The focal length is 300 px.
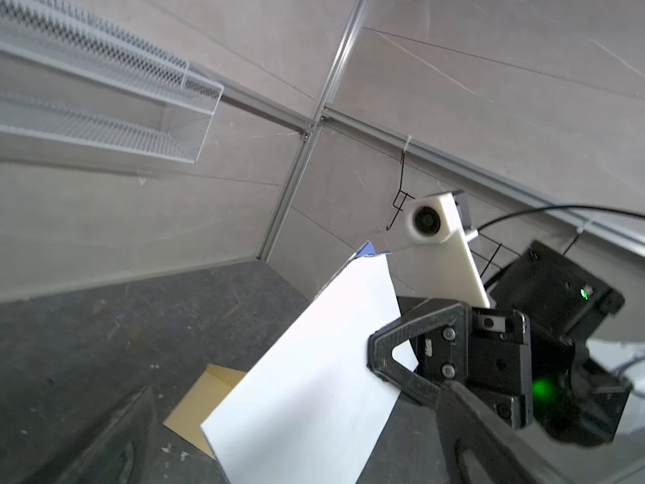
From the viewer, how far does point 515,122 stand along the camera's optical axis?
658mm

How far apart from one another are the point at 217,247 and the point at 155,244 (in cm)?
18.5

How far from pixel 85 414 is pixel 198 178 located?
1.502ft

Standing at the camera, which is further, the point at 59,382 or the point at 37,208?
the point at 37,208

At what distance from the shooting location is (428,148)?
71.7 cm

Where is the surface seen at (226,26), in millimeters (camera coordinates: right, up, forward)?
(-186, 387, 554)

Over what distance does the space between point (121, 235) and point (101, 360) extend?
24.0 cm

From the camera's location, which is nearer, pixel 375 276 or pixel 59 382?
pixel 375 276

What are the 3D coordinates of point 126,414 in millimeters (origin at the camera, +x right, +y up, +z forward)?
(-53, -44, 79)

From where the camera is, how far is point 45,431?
343mm

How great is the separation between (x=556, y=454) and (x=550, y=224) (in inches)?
16.58

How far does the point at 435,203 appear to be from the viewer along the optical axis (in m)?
0.220

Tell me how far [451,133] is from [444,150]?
3.8 cm

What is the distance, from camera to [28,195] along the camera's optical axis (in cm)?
43.0

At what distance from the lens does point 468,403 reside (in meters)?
0.086

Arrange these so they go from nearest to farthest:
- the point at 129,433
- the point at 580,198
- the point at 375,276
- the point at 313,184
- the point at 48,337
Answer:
the point at 129,433
the point at 375,276
the point at 48,337
the point at 580,198
the point at 313,184

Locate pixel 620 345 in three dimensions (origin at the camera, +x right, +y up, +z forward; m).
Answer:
(0.274, -0.089, 0.311)

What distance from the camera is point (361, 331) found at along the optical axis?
17.4 centimetres

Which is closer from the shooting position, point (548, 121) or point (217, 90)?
point (217, 90)

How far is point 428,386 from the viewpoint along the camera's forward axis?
19.2 cm

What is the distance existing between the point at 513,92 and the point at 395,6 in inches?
13.72

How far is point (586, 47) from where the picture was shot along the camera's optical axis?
0.595 m

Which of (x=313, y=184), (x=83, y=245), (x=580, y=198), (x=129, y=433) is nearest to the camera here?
(x=129, y=433)
